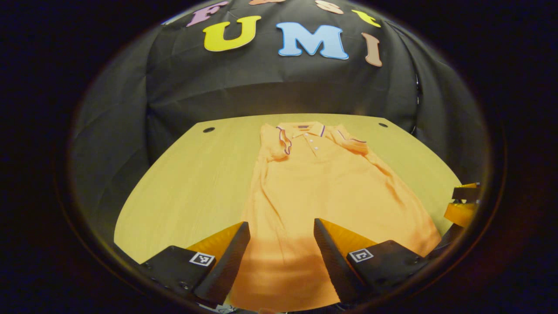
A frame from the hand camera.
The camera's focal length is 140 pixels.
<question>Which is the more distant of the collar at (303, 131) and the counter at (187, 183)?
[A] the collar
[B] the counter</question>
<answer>[A]</answer>
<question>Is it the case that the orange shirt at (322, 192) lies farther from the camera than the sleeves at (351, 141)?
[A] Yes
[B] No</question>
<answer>[B]</answer>
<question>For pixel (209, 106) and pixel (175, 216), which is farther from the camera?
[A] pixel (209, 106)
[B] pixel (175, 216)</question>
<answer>[A]</answer>
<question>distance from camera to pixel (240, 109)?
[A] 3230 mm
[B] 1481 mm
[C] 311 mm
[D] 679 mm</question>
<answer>[D]</answer>
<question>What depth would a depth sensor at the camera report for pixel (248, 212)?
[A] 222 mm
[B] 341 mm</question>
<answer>[A]</answer>
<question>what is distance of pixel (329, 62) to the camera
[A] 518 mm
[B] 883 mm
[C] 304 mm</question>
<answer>[A]</answer>
